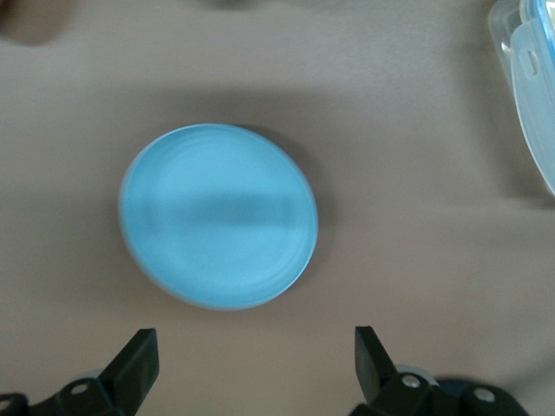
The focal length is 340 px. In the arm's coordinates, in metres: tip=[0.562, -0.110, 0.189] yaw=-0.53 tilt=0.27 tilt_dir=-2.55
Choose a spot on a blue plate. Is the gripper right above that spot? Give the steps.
Blue plate: pixel (218, 217)
Going straight down, the gripper lands at: (289, 201)
Gap right in the image ≈ -0.074 m
Gap up in the image ≈ -0.019 m
Image right, in the arm's axes = (cos(yaw), sin(yaw)) = (cos(-0.53), sin(-0.53)) = (0.863, -0.506)
Image up, in the arm's axes = (-sin(yaw), cos(yaw)) = (0.506, 0.863)
Move = gap right · image right + gap up · image up = -0.074 · (0.863, -0.506) + (-0.019) · (0.506, 0.863) = (-0.073, 0.021) m
Target = tip + move = (0.562, -0.110) + (-0.073, 0.021) = (0.489, -0.089) m
Distance to move = √((-0.073)² + 0.021²) = 0.076 m
Lined up (within 0.02 m)? 0.076 ≥ 0.02, so no
